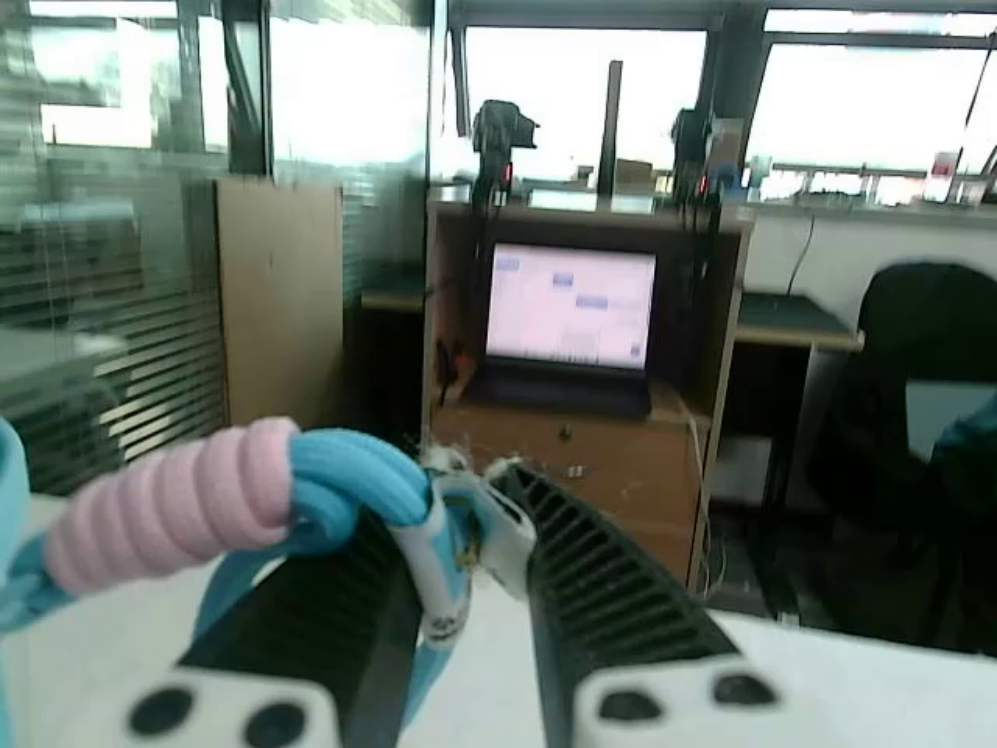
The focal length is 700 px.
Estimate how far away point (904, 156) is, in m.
2.19
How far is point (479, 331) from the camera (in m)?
1.42
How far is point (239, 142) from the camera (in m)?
1.18
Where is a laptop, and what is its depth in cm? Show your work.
Location: (569, 310)
Edges: (488, 324), (648, 336)
Apparent size = √((648 − 488)² + (336 − 324)²) = 160 px
Physical size ≈ 32.8 cm
Distance from the camera = focal length × physical size / apparent size = 700 × 32.8 / 160 = 143.5 cm
